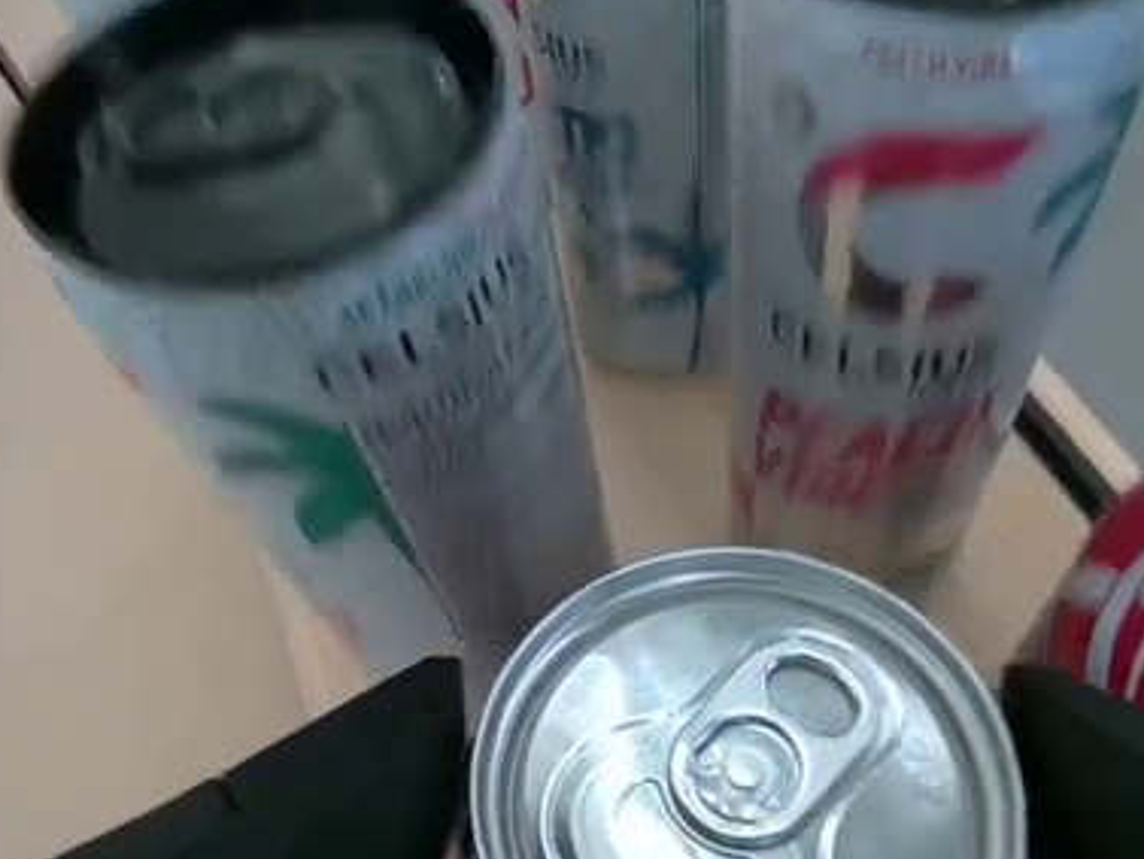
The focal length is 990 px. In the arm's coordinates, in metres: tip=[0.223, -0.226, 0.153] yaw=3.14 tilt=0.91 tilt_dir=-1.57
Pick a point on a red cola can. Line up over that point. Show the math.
Red cola can: at (744, 757)
Going straight down, the gripper lands at: (738, 702)
Offset right in the image ~ -0.001 m
Offset up in the image ~ -0.010 m
Image right, in the arm's axes = (cos(yaw), sin(yaw)) = (cos(3.14), sin(3.14)) = (-1.000, 0.002)
Image up, in the arm's axes = (-sin(yaw), cos(yaw)) = (-0.002, -1.000)
Move = offset right * image right + offset up * image up = -0.001 * (-1.000, 0.002) + (-0.010) * (-0.002, -1.000) = (0.001, 0.010) m
Target = tip + move = (0.223, -0.226) + (0.001, 0.010) = (0.224, -0.216) m
Distance to move = sqrt(0.001**2 + 0.010**2) = 0.010 m
Lined up before moving (within 0.02 m)? 0.010 < 0.02, so yes
